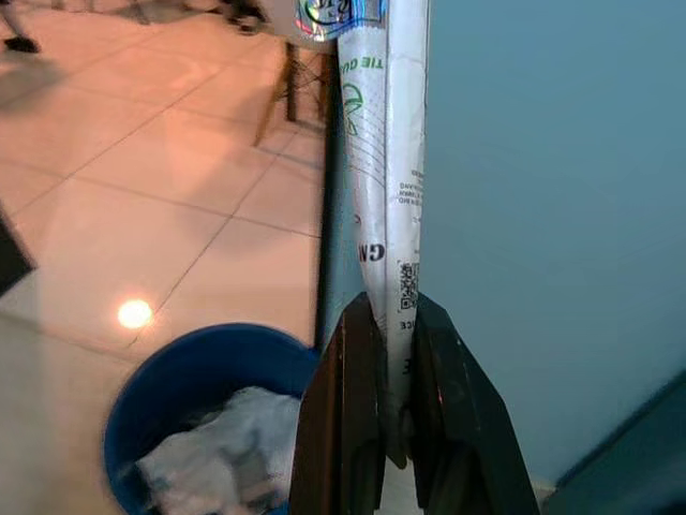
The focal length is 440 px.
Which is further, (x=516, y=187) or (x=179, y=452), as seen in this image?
(x=179, y=452)

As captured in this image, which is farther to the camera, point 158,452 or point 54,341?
point 54,341

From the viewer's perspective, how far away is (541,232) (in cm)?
39.5

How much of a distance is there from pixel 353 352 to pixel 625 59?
0.315m

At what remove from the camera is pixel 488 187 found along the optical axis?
377 mm

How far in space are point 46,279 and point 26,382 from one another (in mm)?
262

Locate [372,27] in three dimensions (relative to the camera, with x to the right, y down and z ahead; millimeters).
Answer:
(5, -40, 77)

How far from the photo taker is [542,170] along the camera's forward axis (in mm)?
354

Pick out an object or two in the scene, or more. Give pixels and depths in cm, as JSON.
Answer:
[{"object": "flattened white printed wrapper", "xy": [378, 138], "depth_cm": 7.9}]

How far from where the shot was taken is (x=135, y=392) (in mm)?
559

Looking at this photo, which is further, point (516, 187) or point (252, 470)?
point (252, 470)

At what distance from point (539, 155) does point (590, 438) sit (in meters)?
0.452

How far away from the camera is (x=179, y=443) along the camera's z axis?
608 mm

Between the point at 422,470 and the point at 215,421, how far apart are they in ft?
2.128

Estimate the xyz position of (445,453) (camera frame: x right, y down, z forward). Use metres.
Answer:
(0.016, 0.031, 0.068)

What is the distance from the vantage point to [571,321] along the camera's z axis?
457 millimetres

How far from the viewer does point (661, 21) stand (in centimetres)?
26.8

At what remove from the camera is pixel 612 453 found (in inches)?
22.90
